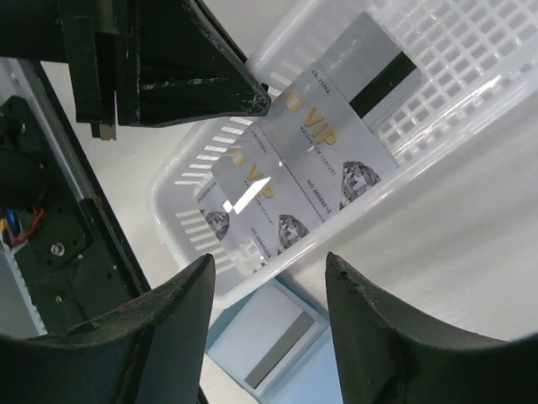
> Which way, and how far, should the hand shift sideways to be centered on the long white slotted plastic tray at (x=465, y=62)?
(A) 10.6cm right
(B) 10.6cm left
A
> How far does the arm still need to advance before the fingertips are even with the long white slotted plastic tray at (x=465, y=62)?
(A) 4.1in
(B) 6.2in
A
